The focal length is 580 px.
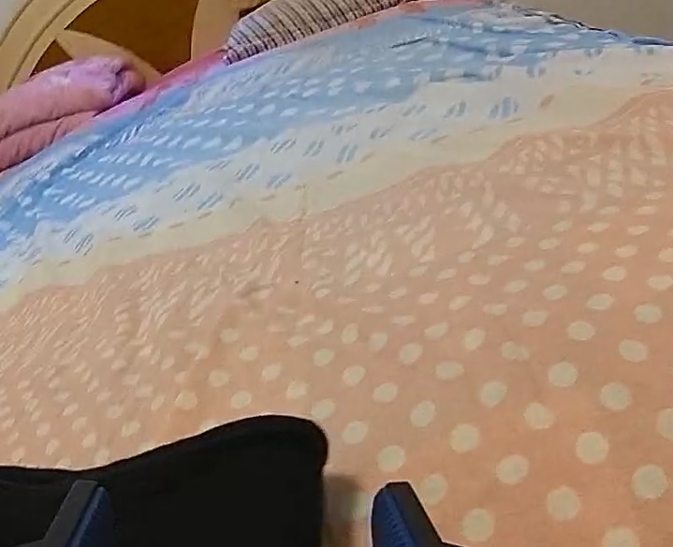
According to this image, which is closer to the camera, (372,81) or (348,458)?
(348,458)

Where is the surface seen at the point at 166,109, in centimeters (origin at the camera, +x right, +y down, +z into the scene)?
(-34.8, -35.5, 114.8)

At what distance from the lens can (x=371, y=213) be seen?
1.259ft

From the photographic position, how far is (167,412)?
9.72 inches

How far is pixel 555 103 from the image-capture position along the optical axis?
0.433 metres

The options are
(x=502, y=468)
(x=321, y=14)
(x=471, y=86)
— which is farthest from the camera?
(x=321, y=14)

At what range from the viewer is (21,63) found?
1740mm

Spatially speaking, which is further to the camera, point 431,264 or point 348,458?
point 431,264

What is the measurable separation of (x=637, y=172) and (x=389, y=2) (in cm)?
133.7

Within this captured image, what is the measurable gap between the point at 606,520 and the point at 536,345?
7.5 cm

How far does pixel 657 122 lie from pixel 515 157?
0.104 meters

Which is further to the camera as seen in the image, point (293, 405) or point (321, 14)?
point (321, 14)

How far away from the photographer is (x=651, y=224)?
0.225 m

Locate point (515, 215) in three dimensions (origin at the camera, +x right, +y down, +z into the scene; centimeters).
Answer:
(9.5, -3.1, 29.3)

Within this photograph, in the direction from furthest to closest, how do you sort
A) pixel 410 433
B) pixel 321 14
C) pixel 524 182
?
pixel 321 14 → pixel 524 182 → pixel 410 433

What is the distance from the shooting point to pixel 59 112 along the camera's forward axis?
4.776ft

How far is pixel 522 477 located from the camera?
0.150 meters

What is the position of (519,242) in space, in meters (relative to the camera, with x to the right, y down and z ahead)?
(0.087, -0.016, 0.265)

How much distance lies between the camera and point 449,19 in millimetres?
1011

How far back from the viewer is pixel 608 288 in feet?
0.657

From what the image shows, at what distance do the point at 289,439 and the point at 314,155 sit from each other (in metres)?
0.391

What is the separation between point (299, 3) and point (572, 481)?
1.576m

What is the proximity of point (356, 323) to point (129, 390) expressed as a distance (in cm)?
12.2
